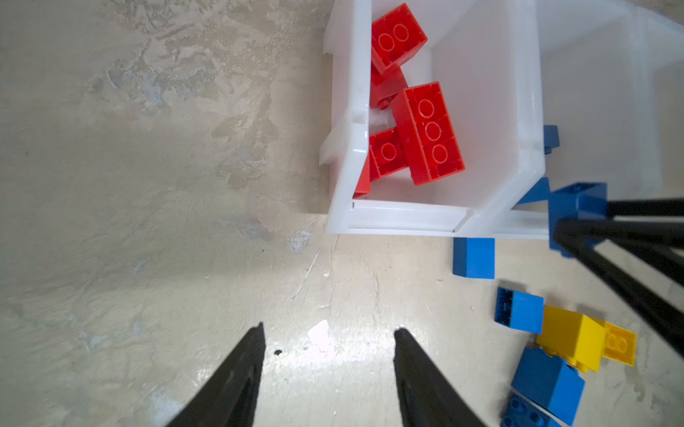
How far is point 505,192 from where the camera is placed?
159mm

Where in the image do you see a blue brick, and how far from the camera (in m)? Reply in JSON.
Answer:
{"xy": [577, 206], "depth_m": 0.152}

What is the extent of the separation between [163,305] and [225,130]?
0.122m

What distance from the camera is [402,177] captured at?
8.48 inches

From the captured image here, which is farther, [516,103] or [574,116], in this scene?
[574,116]

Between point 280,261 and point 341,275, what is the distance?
5.1 centimetres

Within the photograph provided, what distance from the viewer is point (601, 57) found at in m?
0.205

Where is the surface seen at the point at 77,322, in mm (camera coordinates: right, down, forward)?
(-157, 67, 148)

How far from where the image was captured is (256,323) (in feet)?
0.573

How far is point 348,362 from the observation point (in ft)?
0.622

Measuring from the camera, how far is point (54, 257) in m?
0.148

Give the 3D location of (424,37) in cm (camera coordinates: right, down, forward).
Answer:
(7.1, -12.1, 18.2)

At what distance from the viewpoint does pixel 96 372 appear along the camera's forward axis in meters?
0.148

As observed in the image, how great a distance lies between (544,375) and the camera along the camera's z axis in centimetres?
21.3

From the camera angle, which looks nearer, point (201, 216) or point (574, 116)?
point (201, 216)

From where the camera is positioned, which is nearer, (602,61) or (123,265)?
(123,265)

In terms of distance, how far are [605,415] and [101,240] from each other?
49.0cm

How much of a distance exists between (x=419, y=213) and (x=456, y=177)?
0.057 meters
